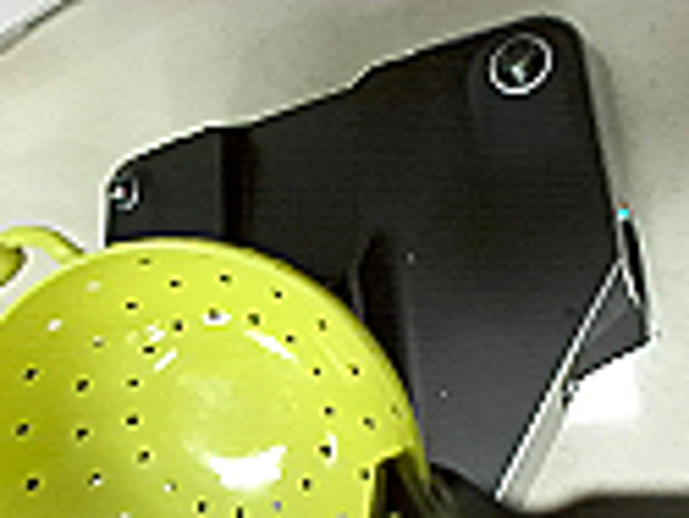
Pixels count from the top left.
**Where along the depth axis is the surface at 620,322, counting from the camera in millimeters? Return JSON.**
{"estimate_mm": 448}

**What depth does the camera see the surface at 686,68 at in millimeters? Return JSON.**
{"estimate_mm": 643}

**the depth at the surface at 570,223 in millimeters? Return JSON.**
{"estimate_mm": 430}

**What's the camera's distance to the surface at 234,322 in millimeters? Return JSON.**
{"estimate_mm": 150}

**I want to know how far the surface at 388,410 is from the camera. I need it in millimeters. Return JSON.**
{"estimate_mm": 147}

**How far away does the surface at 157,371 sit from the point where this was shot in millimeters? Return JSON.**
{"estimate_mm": 154}

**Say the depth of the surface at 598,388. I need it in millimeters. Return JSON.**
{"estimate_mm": 678}

